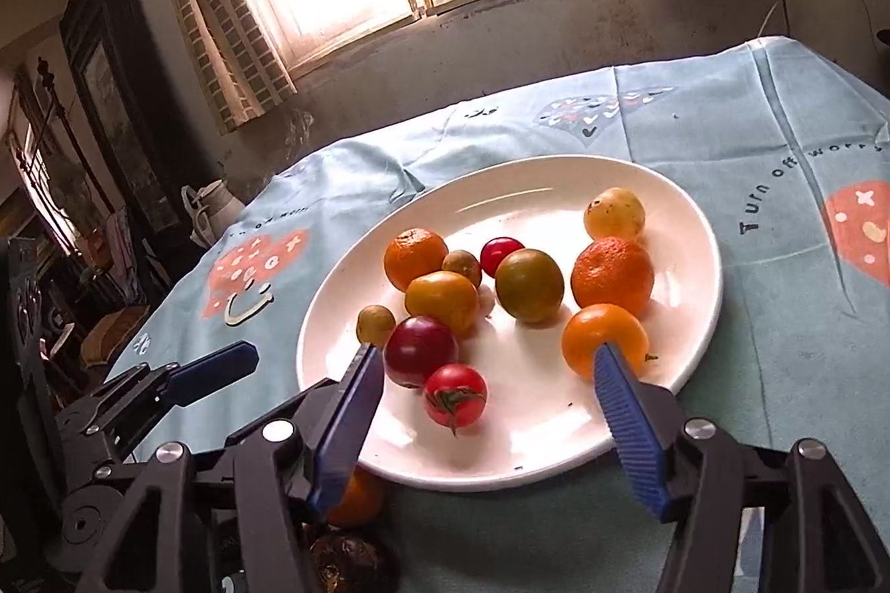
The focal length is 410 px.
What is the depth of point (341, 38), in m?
1.00
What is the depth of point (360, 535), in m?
0.14
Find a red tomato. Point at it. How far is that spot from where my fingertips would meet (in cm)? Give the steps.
Where the fingertips would meet: at (494, 358), depth ≈ 12.9 cm
Red tomato: at (454, 392), depth ≈ 16.6 cm
Ahead = object depth - fingertip depth = 16.6 - 12.9 = 3.7 cm
Right of the fingertips ≈ -1.7 cm
Down from the fingertips ≈ 2.6 cm
Straight-line distance = √(ahead² + right² + down²) = √(3.7² + (-1.7)² + 2.6²) = 4.8 cm
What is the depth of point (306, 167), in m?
0.67
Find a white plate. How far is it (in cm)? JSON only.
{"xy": [542, 425], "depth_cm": 17.6}
